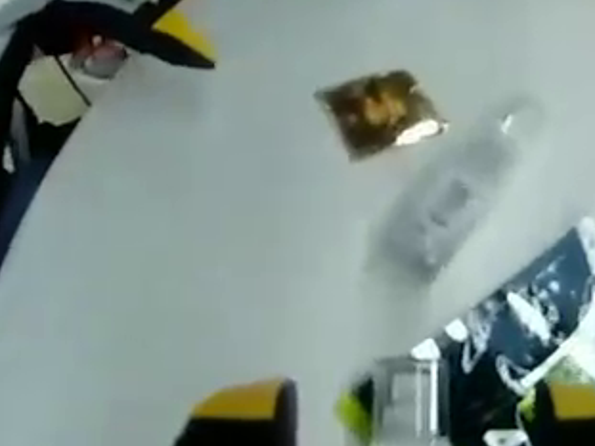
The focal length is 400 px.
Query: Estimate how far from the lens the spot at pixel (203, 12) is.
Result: The image puts the spot at pixel (203, 12) at a depth of 317 millimeters.
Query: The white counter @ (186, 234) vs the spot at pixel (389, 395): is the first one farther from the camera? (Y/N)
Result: Y.
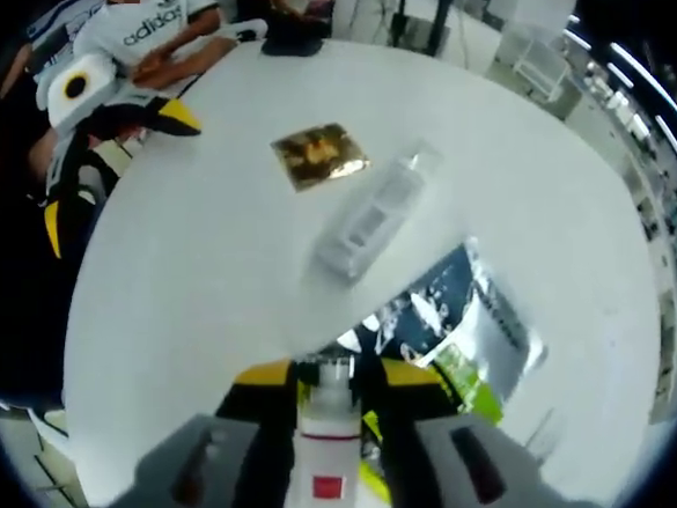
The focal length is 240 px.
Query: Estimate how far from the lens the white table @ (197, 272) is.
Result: The image puts the white table @ (197, 272) at a depth of 141 millimeters.
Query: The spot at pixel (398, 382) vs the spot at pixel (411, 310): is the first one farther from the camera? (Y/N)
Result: N.
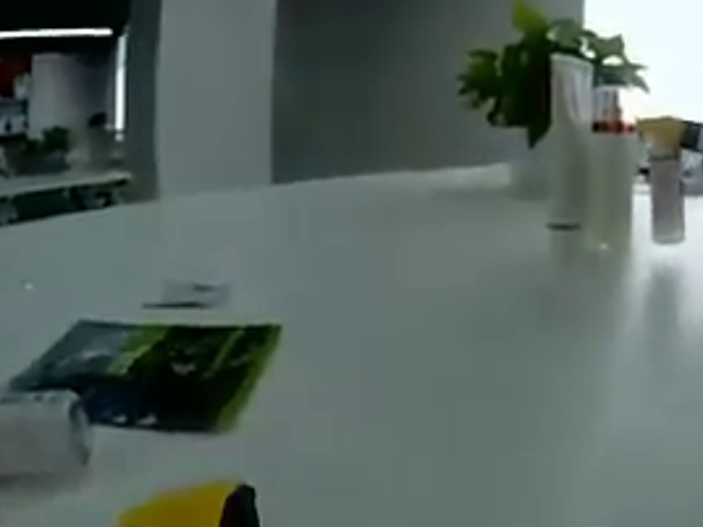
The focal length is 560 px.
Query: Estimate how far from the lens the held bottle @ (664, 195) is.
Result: The image puts the held bottle @ (664, 195) at a depth of 440 millimeters.
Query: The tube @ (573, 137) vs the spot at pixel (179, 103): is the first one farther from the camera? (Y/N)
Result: N.
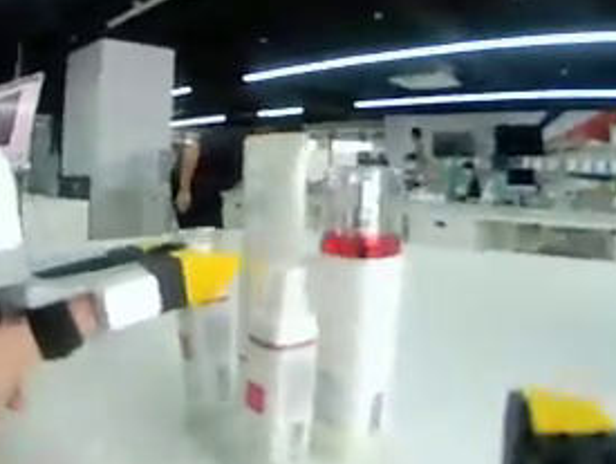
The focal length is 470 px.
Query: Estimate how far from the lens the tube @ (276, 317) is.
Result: The image puts the tube @ (276, 317) at a depth of 217 millimeters.
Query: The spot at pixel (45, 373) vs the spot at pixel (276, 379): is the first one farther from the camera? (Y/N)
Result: Y.
